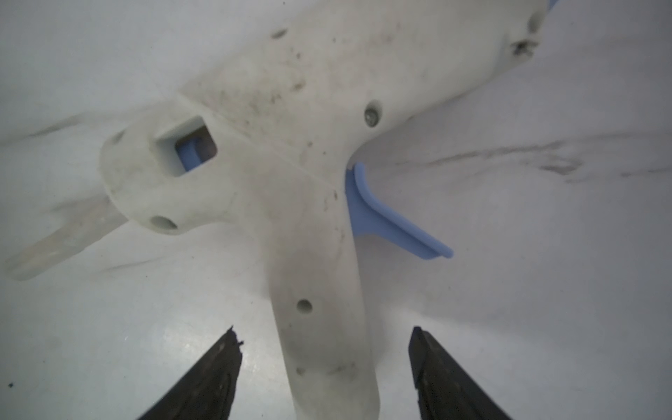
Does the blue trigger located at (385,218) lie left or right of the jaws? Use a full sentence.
Aligning the TCP with the blue trigger located at (385,218) requires a shift to the right.
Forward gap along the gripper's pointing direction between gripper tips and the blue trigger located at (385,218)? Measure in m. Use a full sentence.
The blue trigger located at (385,218) lies ahead of the gripper tips, along the gripper axis, by 0.014 meters.
